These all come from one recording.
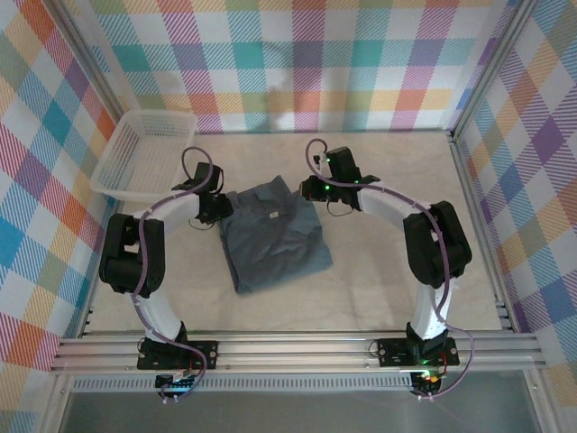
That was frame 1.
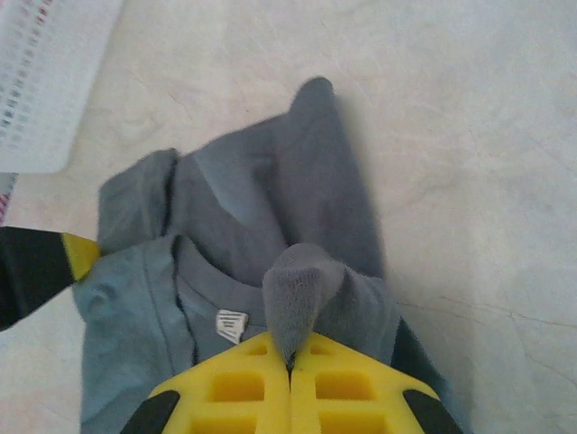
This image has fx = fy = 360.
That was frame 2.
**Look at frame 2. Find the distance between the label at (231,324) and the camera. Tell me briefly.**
Somewhere near 208 millimetres.

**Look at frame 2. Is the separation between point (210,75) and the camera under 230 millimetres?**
No.

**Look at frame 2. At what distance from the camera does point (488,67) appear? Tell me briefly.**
176 millimetres from the camera.

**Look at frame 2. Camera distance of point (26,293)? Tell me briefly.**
Roughly 224 millimetres from the viewpoint.

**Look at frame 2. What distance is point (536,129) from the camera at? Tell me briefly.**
Approximately 159 millimetres.

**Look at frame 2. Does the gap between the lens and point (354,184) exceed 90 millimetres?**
Yes.

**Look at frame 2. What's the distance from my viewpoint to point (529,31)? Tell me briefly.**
168 millimetres or so.

